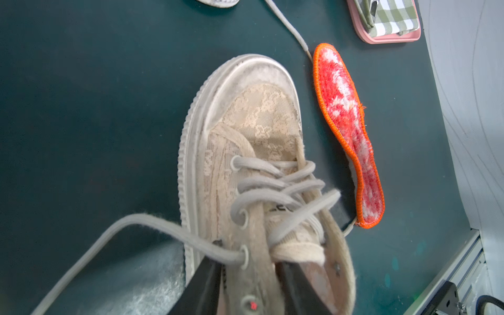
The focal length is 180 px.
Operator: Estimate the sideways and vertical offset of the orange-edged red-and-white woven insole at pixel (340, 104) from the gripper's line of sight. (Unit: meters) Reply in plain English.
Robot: 0.115 m to the right and 0.040 m up to line up with the orange-edged red-and-white woven insole at pixel (340, 104).
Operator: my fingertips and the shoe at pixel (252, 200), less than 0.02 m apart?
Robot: No
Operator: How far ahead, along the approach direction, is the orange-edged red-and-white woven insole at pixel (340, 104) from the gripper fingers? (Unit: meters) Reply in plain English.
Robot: 0.164 m ahead.
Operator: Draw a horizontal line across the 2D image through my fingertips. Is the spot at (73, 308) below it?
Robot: Yes.
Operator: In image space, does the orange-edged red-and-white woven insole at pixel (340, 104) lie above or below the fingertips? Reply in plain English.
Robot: The orange-edged red-and-white woven insole at pixel (340, 104) appears above the fingertips in the photo.
